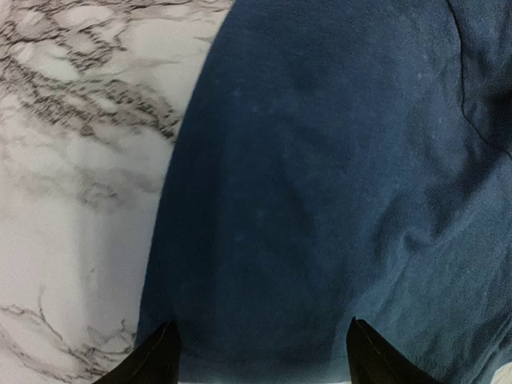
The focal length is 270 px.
From the hand's current position, the dark denim-blue garment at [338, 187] is to the right.
The forward distance from the fingertips along the approach axis to the dark denim-blue garment is 2.7cm.
In the tool frame, the up-or-down offset from the tool line to the dark denim-blue garment is 5.0cm up.
